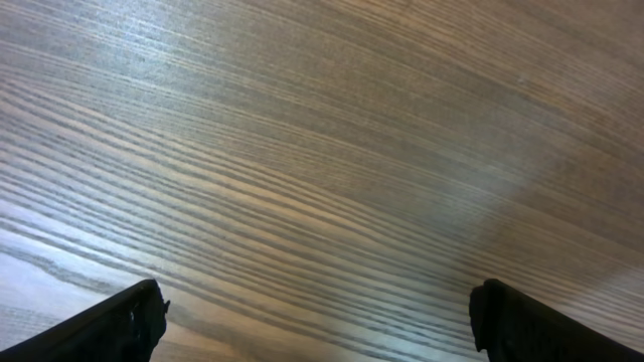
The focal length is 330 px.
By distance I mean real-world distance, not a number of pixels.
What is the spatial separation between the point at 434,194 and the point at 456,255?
0.186 feet

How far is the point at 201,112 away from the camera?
0.724 feet

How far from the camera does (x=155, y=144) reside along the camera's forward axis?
0.723 feet

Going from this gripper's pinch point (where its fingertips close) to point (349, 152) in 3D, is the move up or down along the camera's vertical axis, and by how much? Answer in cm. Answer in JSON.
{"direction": "up", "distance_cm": 5.5}

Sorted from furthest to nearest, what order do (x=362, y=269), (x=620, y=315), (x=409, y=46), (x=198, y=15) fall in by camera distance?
(x=620, y=315) > (x=362, y=269) > (x=409, y=46) > (x=198, y=15)

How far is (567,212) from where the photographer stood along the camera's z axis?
0.27 m

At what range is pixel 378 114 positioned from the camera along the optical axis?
0.24m

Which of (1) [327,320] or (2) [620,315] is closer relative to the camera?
(1) [327,320]

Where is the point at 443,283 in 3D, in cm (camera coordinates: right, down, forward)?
(9.9, 8.3, 26.9)

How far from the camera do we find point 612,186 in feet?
0.90

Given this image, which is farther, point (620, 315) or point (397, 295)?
point (620, 315)

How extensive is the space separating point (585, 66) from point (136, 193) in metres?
0.35

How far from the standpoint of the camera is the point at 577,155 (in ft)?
0.87

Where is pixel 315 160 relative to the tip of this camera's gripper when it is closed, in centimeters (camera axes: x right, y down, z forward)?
(-0.5, -4.9, 14.1)

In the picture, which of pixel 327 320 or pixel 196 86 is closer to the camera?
pixel 196 86

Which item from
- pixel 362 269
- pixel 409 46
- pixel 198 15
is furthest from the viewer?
pixel 362 269

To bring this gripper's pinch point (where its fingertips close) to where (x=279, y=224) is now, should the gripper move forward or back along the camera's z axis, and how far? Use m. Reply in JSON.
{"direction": "forward", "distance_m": 0.146}

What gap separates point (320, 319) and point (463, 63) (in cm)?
22.4

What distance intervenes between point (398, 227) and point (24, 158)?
26.3 centimetres

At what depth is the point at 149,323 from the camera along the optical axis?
0.09m

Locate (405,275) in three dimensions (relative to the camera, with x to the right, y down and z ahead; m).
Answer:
(0.066, 0.075, 0.263)

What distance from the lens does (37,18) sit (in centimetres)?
19.8

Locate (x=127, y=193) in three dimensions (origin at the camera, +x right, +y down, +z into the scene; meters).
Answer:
(-0.135, 0.008, 0.224)

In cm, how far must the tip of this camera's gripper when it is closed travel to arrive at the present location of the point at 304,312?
17.6

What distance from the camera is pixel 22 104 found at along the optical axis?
0.674 ft

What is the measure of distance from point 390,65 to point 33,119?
23.9 cm

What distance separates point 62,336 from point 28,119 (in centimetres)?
21.3
